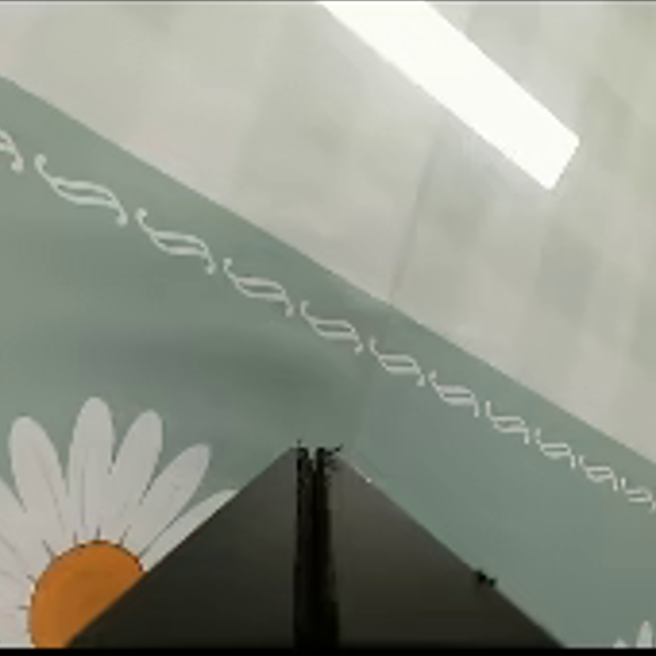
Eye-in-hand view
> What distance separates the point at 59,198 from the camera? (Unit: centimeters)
Maybe 27.2 centimeters.
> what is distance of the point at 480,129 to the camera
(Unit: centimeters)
It's roughly 38.5 centimeters from the lens.
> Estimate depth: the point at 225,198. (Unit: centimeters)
30.8 centimeters or so.
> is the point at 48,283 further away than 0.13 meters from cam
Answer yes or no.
yes
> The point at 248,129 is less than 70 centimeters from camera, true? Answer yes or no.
yes
